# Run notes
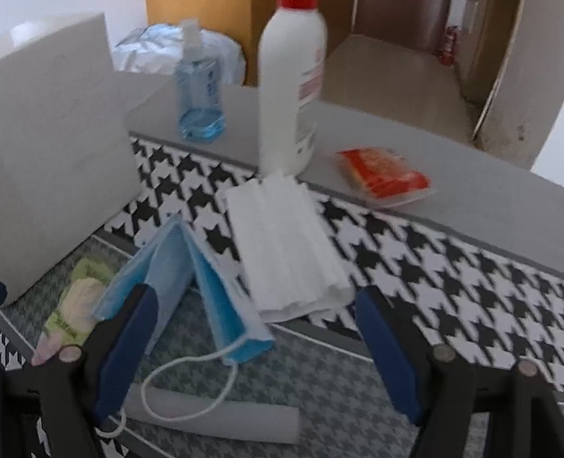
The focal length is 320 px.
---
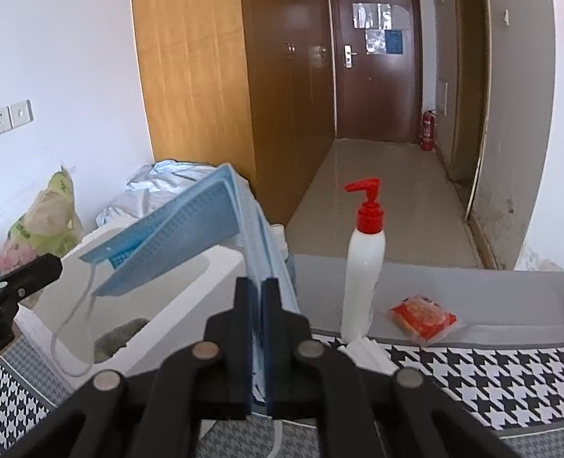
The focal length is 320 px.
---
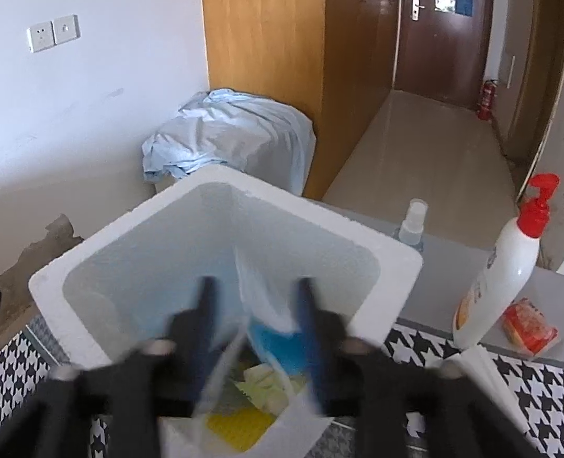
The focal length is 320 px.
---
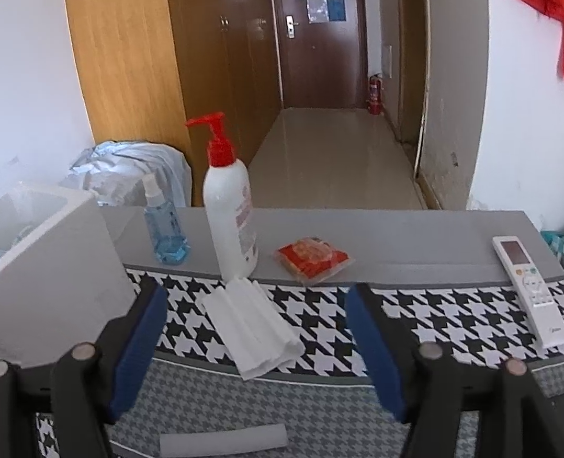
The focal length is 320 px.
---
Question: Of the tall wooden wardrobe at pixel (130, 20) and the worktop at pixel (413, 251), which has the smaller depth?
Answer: The worktop

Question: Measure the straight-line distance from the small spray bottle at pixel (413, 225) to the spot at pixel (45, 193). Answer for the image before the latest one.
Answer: About 1.086 m

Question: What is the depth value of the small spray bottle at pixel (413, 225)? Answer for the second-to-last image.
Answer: About 0.279 m

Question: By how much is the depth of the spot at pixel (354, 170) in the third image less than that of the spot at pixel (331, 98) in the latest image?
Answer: 1.562 m

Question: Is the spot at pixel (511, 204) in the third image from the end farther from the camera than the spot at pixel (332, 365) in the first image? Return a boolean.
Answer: True

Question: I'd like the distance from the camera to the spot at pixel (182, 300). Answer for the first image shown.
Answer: About 0.202 m

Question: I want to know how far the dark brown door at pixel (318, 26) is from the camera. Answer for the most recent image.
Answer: About 3.025 m

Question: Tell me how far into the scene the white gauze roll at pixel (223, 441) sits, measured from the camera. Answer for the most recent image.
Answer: About 0.219 m

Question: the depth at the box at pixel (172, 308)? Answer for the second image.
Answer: About 0.215 m

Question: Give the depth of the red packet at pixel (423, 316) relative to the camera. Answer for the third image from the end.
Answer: About 0.367 m

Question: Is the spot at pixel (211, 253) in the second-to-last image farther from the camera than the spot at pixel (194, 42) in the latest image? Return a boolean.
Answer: False

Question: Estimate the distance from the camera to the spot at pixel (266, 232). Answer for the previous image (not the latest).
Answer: About 0.232 m

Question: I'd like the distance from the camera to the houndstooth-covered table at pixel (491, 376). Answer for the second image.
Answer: About 0.292 m

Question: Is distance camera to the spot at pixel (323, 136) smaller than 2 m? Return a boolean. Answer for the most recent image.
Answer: False

